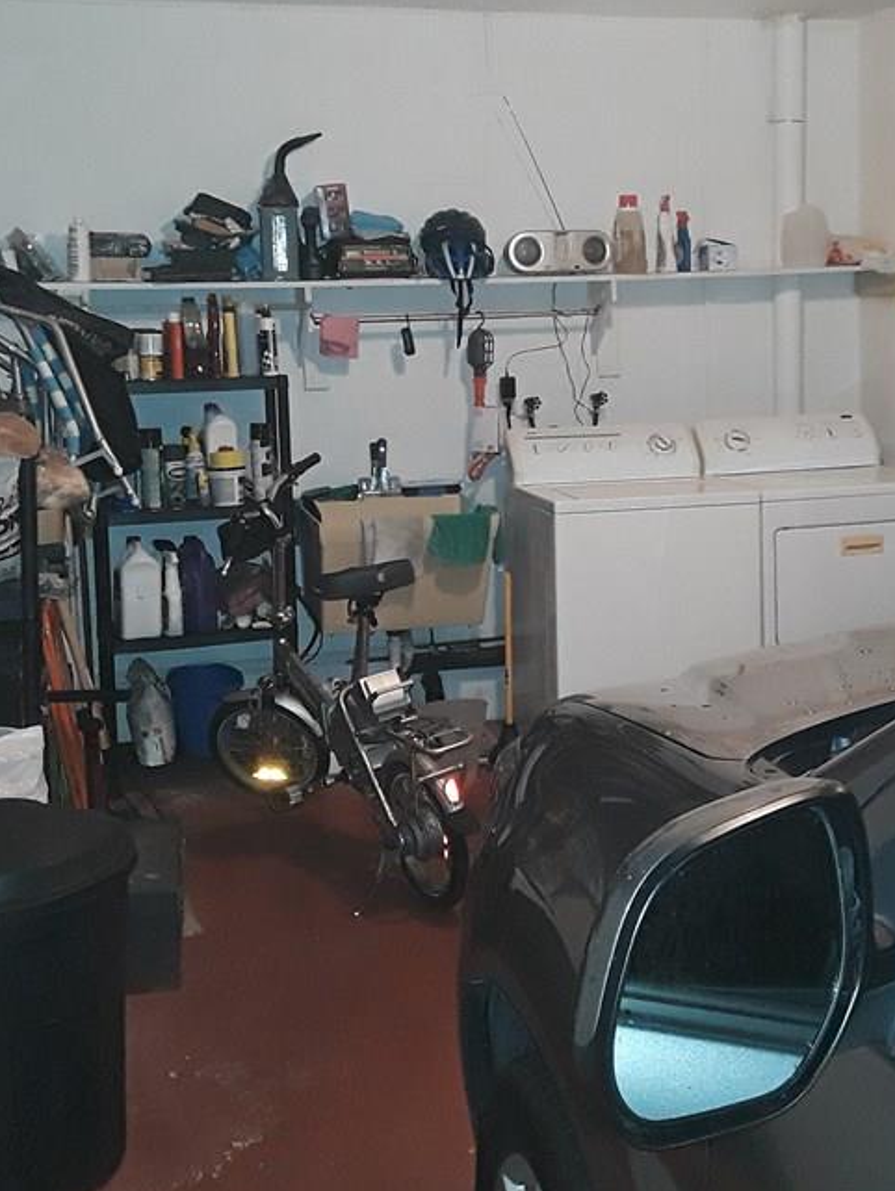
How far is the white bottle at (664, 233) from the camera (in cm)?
535.9
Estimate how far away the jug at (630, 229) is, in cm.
531.3
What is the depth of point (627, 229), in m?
5.263
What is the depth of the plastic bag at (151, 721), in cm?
486.9
